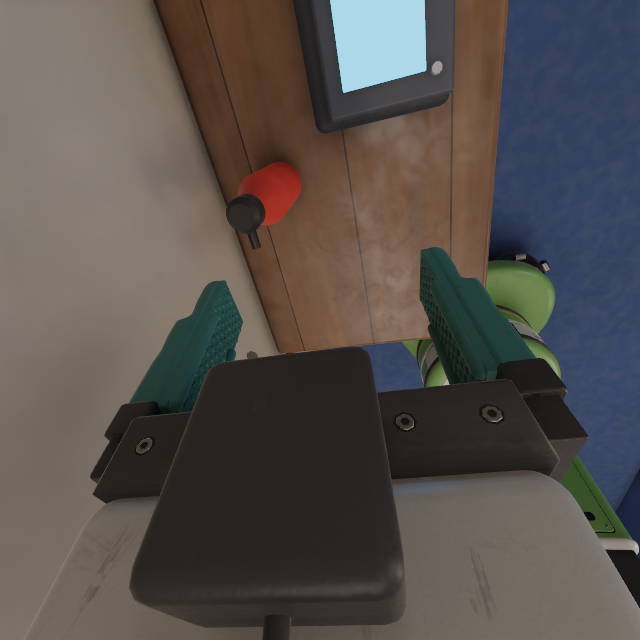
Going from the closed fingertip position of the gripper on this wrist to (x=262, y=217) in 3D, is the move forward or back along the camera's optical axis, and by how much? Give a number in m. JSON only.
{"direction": "forward", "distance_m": 0.156}

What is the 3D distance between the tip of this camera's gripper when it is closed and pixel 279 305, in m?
0.428

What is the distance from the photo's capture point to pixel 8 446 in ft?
0.598

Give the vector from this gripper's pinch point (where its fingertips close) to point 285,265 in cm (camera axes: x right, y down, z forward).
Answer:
(-6.2, -7.8, 37.5)

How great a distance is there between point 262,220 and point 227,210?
0.035 metres

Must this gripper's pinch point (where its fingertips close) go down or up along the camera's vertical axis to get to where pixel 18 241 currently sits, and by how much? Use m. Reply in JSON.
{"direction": "up", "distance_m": 0.035}

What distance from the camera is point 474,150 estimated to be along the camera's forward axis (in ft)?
1.355

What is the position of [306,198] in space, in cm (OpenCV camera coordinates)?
(-2.0, -18.4, 46.9)

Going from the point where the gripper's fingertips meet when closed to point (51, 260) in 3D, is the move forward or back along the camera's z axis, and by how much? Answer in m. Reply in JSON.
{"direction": "forward", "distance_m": 0.062}

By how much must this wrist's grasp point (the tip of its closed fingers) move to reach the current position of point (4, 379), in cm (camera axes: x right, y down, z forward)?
(-19.0, 5.1, 2.7)

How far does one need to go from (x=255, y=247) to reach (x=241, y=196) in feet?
0.170

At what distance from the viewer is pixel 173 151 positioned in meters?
0.376

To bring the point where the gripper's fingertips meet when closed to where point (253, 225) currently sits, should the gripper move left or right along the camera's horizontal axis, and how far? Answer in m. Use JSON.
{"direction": "left", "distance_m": 0.068}

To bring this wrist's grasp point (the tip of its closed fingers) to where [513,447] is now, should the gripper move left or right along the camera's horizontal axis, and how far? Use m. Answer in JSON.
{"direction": "right", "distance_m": 0.035}

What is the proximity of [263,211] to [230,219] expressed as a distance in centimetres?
3.4

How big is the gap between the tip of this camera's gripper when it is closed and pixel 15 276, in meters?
0.200

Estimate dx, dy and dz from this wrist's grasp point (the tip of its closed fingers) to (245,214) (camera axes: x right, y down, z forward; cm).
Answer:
(-7.5, -8.7, 14.4)

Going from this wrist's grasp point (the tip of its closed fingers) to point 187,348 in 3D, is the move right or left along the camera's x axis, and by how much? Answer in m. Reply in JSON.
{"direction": "left", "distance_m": 0.052}

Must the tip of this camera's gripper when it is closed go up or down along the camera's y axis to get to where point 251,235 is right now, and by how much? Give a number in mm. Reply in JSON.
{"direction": "up", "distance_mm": 72}

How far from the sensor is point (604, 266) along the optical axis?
1.208 meters
